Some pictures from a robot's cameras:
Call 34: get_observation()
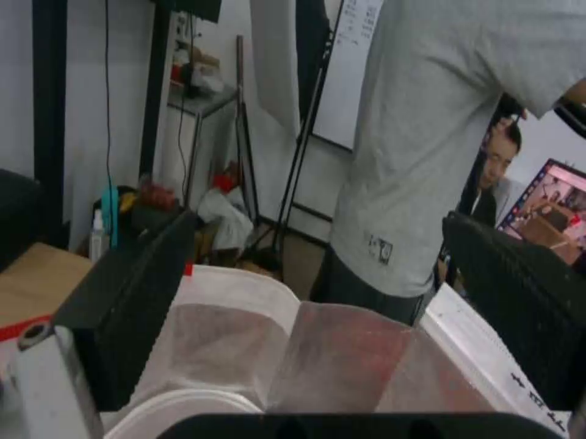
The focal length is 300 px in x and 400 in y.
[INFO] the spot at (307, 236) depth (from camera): 285 cm
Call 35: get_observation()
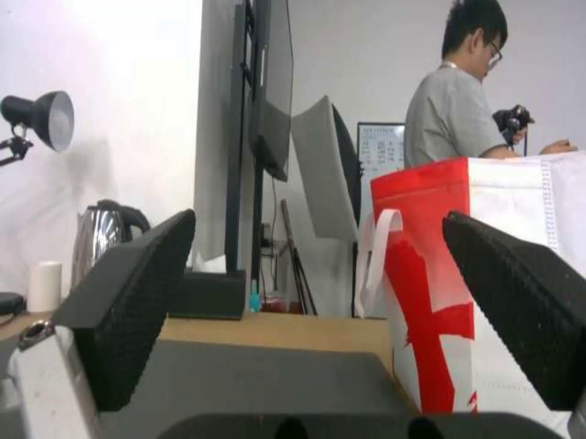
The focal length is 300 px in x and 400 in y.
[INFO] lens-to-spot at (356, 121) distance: 298 cm
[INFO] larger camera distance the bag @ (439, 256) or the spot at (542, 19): The spot at (542, 19)
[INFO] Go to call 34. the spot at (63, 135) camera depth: 70 cm
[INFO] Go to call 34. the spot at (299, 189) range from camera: 274 cm
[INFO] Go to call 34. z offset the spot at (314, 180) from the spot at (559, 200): 166 cm
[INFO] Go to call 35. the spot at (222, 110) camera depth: 115 cm
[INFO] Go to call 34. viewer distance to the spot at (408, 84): 69 cm
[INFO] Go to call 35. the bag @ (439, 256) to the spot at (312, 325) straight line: 53 cm
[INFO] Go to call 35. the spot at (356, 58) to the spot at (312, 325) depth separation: 217 cm
